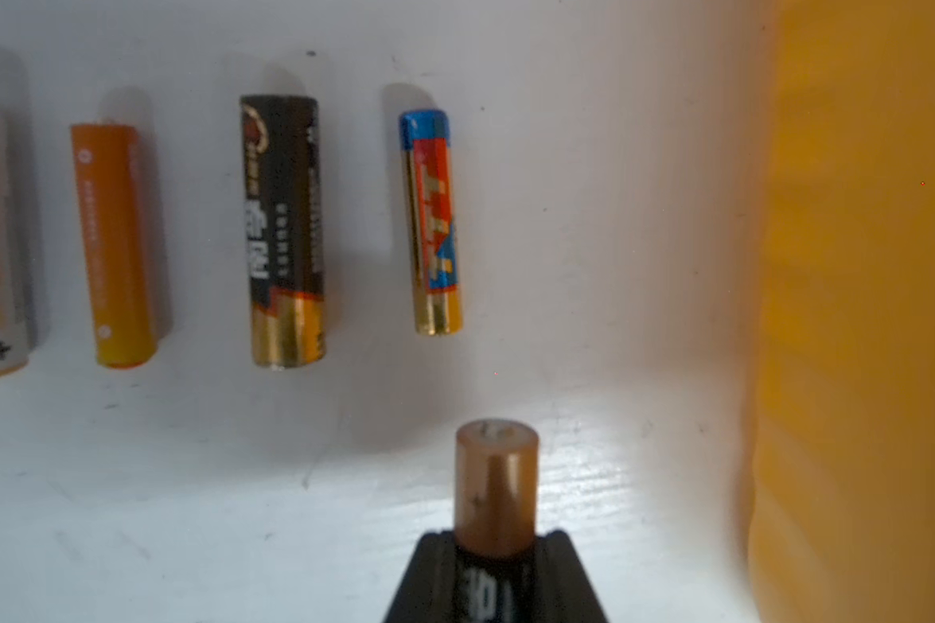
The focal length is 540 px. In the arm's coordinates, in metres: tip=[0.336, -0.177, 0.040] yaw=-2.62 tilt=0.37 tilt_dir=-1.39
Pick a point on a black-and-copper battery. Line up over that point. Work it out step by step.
Black-and-copper battery: at (494, 483)
Going straight down, the gripper lands at: (499, 552)
Error right in the image ≈ -0.002 m
Error up in the image ≈ 0.018 m
Image right, in the arm's axes = (cos(yaw), sin(yaw)) = (cos(-2.62), sin(-2.62)) = (-0.867, -0.498)
Image up, in the arm's axes = (-sin(yaw), cos(yaw)) = (0.498, -0.867)
Move = error right × image right + error up × image up = -0.002 × (-0.867, -0.498) + 0.018 × (0.498, -0.867) = (0.011, -0.015) m
New position = tip + move = (0.336, -0.177) + (0.011, -0.015) = (0.347, -0.192) m
Length of the move = √(0.011² + (-0.015)²) = 0.019 m
Lined up before moving (within 0.02 m)? 0.019 < 0.02, so yes
